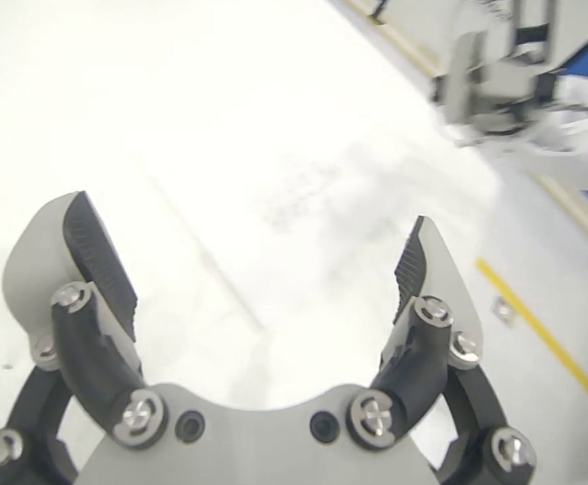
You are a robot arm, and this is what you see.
The spot at 425,246 sits 11.2 cm from the camera.
The spot at 102,368 sits 6.7 cm from the camera.
The spot at 149,406 sits 6.1 cm from the camera.
The spot at 155,352 sits 22.0 cm from the camera.
The spot at 271,395 sits 25.2 cm from the camera.
